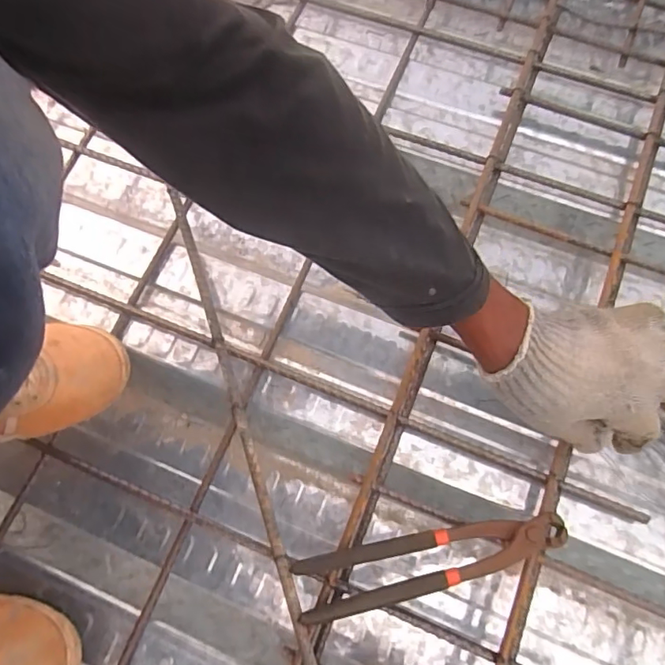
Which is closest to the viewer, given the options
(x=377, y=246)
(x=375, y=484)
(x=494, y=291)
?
(x=377, y=246)

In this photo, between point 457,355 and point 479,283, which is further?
point 457,355

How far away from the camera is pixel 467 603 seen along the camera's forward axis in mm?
484

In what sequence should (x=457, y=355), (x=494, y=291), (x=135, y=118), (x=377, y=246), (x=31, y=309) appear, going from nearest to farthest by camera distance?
(x=135, y=118) → (x=31, y=309) → (x=377, y=246) → (x=494, y=291) → (x=457, y=355)

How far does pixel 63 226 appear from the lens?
56.8 centimetres

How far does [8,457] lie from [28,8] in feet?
1.641

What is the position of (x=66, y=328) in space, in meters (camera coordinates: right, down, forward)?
(-0.252, -0.003, 0.496)

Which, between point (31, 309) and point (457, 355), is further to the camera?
point (457, 355)

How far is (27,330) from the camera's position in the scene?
28.2 centimetres

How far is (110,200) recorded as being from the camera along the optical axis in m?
0.639

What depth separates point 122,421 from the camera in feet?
1.790

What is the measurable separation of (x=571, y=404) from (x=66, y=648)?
41.8 centimetres

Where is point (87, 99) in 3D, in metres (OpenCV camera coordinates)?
(-0.105, -0.099, 0.223)

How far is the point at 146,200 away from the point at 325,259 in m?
0.385

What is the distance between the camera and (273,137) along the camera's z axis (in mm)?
271

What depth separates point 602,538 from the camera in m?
0.451

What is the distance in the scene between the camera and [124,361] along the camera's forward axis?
1.592 ft

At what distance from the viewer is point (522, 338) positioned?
36.1 centimetres

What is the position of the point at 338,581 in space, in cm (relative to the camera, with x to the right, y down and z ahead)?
(0.5, 20.8, 43.6)

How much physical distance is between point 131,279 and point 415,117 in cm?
36.0

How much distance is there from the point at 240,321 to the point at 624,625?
456 mm

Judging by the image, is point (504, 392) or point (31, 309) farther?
point (504, 392)

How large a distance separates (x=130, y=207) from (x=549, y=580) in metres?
0.608
